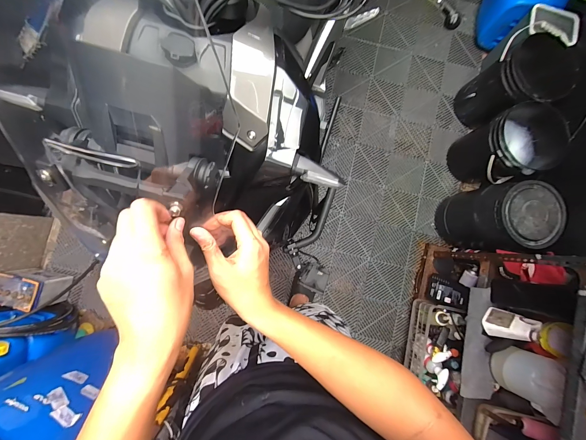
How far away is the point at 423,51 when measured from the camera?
1.482m

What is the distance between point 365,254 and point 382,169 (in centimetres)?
47.9

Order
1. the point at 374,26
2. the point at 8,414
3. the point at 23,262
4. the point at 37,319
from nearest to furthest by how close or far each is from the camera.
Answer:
1. the point at 8,414
2. the point at 37,319
3. the point at 23,262
4. the point at 374,26

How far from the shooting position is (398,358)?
1360mm

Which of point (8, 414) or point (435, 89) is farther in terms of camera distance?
point (435, 89)

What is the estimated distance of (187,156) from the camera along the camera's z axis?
339 mm

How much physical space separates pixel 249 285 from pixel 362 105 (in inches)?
55.17

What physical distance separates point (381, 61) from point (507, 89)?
0.638 m

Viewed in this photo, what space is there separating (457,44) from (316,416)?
6.239 feet

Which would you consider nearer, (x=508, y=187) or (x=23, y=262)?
(x=508, y=187)

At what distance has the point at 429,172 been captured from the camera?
4.724 feet

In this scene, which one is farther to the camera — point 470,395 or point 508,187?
point 508,187

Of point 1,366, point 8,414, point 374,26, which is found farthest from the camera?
point 374,26

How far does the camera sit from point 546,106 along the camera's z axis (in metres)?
1.080

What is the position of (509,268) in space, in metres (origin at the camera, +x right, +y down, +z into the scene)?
(0.810, 0.182, 0.991)

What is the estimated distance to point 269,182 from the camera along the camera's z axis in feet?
1.609

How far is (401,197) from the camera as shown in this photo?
1427 mm

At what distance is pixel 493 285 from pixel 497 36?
49.24 inches

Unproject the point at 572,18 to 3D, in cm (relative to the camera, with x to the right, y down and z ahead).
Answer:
(114.2, -82.1, 107.0)

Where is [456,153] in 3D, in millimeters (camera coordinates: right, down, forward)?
(837, -342, 1346)

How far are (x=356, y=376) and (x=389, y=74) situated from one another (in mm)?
1581

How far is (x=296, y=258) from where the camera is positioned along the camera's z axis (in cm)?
75.1

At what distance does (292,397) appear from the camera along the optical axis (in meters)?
0.371
